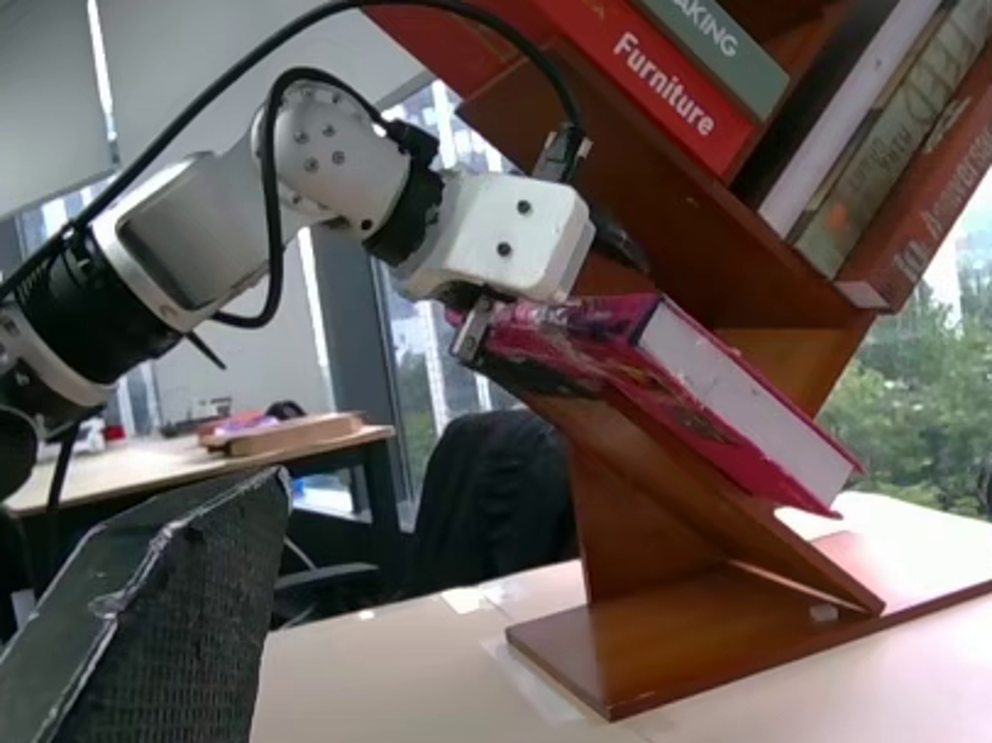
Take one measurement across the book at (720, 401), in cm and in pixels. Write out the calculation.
Actual span ≈ 18.7 cm
Endpoints: (495, 303), (856, 460)
Span in the image = √((856 - 495)² + (460 - 303)²) = 394 px
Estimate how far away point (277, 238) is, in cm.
38.7
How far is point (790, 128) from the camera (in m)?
0.529
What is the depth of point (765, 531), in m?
0.550
